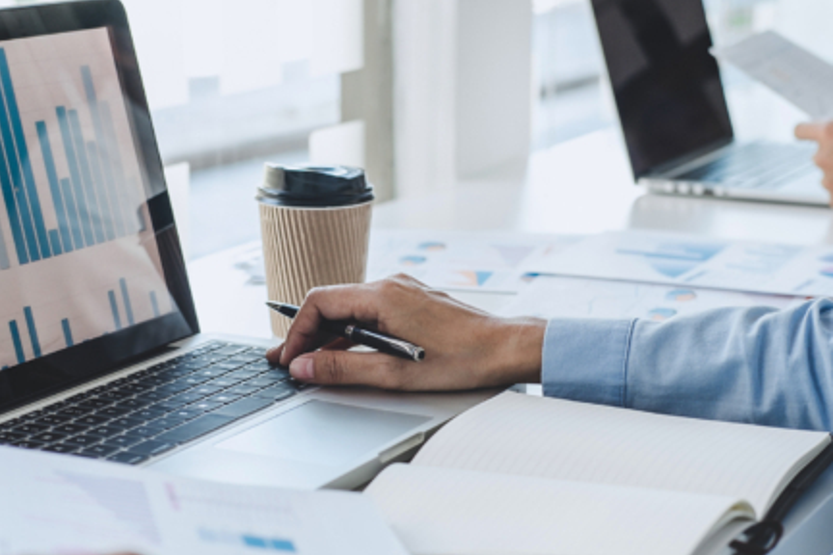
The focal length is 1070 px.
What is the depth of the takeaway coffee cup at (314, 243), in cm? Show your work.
Edges: (296, 165), (297, 306)
True span ~ 13.0 cm
Span in the image = sqrt((297 - 296)**2 + (306 - 165)**2) = 141 px
Distance = focal length * true span / span in the image = 1070 * 13.0 / 141 = 98.7 cm
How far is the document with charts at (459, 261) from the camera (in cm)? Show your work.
Edges: (374, 231), (576, 240)
True span ~ 23.9 cm
Span in the image = sqrt((576 - 374)**2 + (240 - 231)**2) = 202 px
Distance = focal length * true span / span in the image = 1070 * 23.9 / 202 = 126.6 cm
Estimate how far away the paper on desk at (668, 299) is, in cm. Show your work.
Edges: (514, 297), (801, 301)
True span ~ 29.1 cm
Span in the image = sqrt((801 - 514)**2 + (301 - 297)**2) = 287 px
Distance = focal length * true span / span in the image = 1070 * 29.1 / 287 = 108.5 cm
